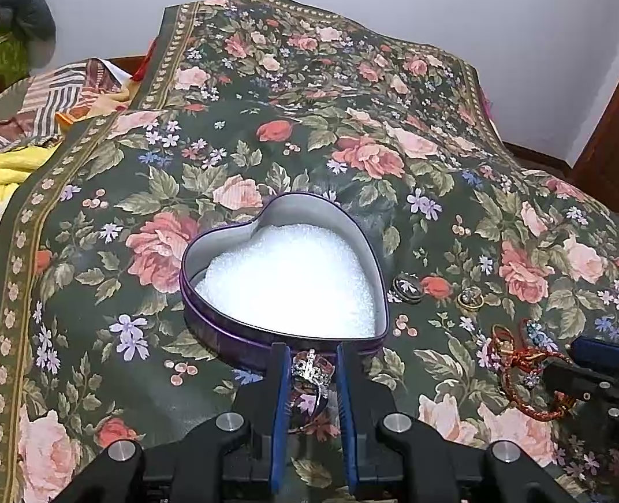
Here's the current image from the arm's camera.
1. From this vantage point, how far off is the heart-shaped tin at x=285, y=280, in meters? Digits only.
0.174
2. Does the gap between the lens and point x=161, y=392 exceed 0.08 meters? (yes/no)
yes
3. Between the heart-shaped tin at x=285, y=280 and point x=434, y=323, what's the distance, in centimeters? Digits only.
9.5
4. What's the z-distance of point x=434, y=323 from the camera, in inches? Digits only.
7.9
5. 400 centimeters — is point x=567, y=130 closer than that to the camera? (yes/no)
yes
